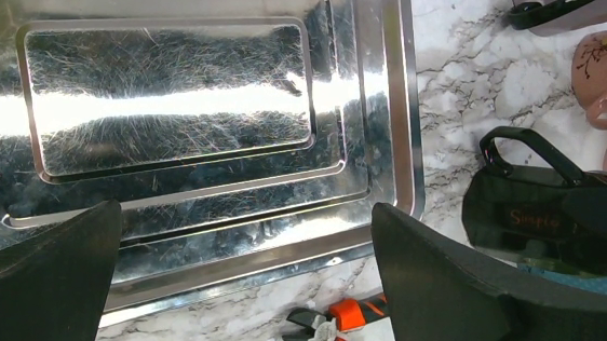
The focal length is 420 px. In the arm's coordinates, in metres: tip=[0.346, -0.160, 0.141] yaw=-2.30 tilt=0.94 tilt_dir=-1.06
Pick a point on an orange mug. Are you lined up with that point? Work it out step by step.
Orange mug: pixel (589, 69)
Going straight down, the gripper lands at: (174, 188)
Error right in the image ~ 0.389 m
Error up in the image ~ 0.101 m
Image right, in the arm's axes = (cos(yaw), sin(yaw)) = (cos(-2.30), sin(-2.30)) = (-0.666, -0.746)
Image up, in the arm's axes = (-sin(yaw), cos(yaw)) = (0.746, -0.666)
Move = error right * image right + error up * image up = 0.389 * (-0.666, -0.746) + 0.101 * (0.746, -0.666) = (-0.184, -0.357) m
Goal = tip + move = (0.346, -0.160) + (-0.184, -0.357) = (0.162, -0.517) m
Length of the move = sqrt((-0.184)**2 + (-0.357)**2) = 0.402 m
Lined up (within 0.02 m)? 0.402 >= 0.02, so no
